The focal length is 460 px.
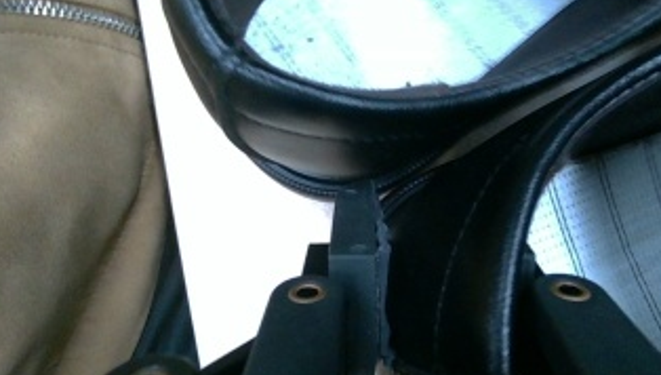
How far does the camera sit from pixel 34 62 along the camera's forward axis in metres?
0.186

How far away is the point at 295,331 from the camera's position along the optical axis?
6.6 cm

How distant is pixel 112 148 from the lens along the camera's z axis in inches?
7.93

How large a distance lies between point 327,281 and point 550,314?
35 mm

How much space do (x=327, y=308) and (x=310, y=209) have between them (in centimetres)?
9.8

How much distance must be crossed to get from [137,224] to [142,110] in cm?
5.4

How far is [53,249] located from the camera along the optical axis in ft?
0.613

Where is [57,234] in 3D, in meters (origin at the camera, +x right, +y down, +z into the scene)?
(-0.105, 0.018, 0.187)

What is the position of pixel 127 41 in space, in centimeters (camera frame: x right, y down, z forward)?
(-8.8, -6.4, 20.8)

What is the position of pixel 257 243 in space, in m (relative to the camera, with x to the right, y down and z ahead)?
(-0.026, 0.020, 0.169)

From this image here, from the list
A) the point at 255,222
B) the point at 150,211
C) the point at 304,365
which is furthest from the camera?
the point at 150,211

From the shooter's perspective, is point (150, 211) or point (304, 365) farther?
point (150, 211)

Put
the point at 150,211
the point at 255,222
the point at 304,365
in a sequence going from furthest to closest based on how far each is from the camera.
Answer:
the point at 150,211, the point at 255,222, the point at 304,365

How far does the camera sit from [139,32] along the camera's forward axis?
0.696 feet

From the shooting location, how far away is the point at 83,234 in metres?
0.197

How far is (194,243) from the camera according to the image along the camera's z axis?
0.173 m

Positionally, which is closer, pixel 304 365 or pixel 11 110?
pixel 304 365

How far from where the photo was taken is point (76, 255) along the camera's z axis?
7.78 inches

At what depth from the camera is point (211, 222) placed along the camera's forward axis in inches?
6.77

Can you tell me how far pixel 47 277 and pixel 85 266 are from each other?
18 millimetres

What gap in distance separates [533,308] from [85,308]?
21.0 centimetres

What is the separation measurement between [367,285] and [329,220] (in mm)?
88
